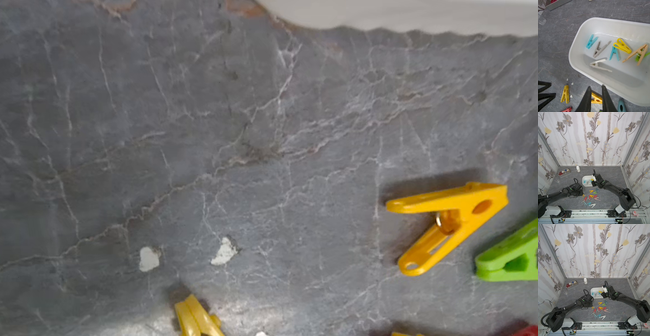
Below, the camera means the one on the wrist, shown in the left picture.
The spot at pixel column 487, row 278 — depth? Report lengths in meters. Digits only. 0.198
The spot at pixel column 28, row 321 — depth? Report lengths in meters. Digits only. 0.107
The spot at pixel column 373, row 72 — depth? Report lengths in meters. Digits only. 0.168
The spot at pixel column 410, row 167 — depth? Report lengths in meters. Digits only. 0.180
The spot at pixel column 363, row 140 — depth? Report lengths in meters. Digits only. 0.168
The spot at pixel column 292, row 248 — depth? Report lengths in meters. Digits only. 0.155
